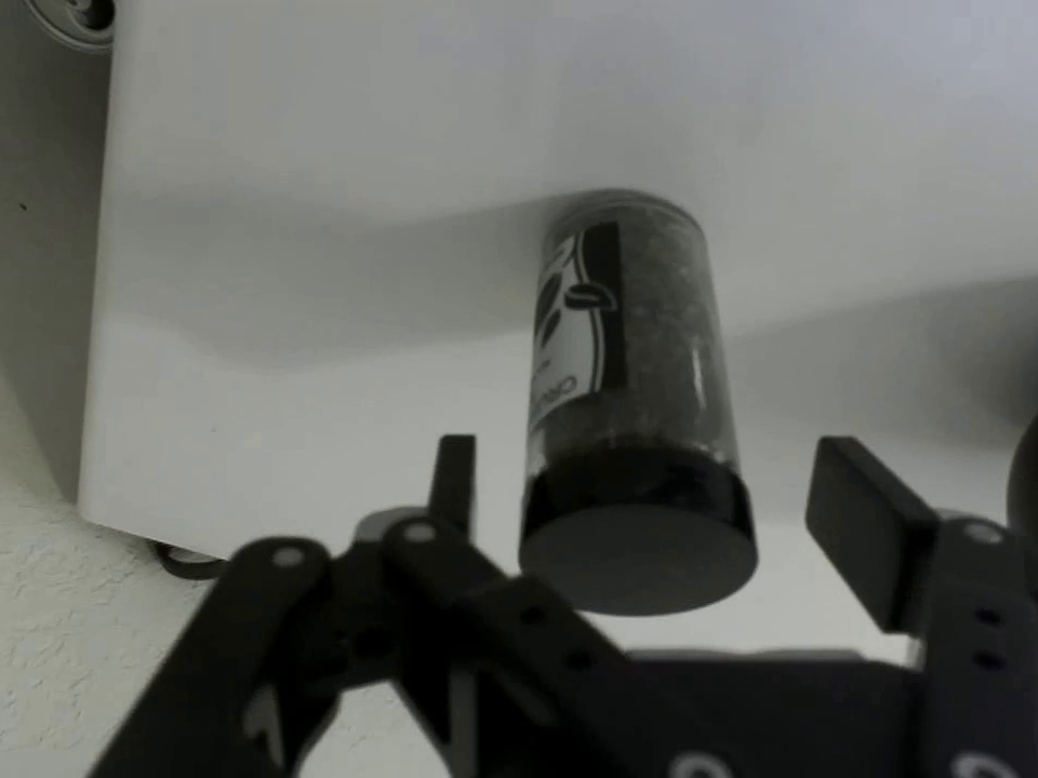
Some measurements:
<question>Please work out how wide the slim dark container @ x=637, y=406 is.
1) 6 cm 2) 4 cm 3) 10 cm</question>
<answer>2) 4 cm</answer>
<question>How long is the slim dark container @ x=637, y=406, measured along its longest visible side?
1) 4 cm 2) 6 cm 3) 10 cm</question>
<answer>3) 10 cm</answer>
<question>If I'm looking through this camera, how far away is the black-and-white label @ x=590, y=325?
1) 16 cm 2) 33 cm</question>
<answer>1) 16 cm</answer>
